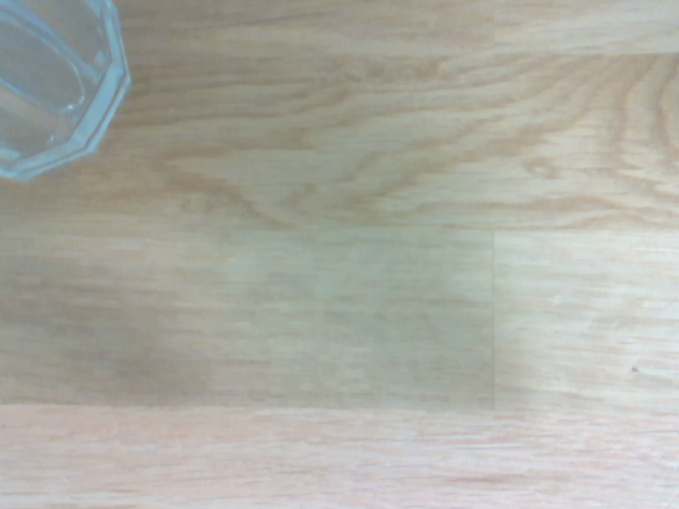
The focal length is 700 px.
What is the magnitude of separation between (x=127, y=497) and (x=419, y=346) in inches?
3.63

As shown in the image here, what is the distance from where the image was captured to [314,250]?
20.2cm

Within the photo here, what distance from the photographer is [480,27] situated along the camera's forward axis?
8.01 inches

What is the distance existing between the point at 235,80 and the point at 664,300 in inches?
5.36

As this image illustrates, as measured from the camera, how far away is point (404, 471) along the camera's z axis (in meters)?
0.20

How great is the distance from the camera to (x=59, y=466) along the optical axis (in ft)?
0.66

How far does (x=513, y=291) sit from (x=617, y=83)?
6.6cm

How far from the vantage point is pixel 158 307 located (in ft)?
0.67

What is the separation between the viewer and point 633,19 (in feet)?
0.66

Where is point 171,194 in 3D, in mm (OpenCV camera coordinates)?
(-48, -17, 205)

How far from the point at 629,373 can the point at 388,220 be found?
79mm

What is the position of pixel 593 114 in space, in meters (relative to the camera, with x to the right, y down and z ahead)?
(0.072, -0.040, 0.200)

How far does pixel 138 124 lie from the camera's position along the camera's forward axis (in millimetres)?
207

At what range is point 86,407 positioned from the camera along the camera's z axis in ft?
0.66

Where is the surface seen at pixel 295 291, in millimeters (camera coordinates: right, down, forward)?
(-12, 10, 201)

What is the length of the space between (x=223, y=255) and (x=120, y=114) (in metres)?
0.05

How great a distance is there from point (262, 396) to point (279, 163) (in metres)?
0.07

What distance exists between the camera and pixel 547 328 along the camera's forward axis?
0.645ft
